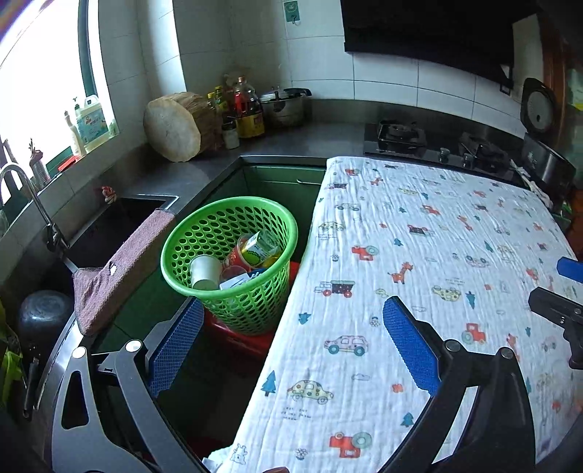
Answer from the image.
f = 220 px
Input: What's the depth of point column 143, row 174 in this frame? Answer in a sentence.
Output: The depth is 81.3cm.
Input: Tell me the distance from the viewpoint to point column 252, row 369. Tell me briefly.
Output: Close to 71.7cm.
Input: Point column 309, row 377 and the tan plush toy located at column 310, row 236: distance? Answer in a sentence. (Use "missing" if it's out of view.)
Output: missing
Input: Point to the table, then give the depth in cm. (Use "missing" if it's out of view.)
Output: column 418, row 236, 37.0cm
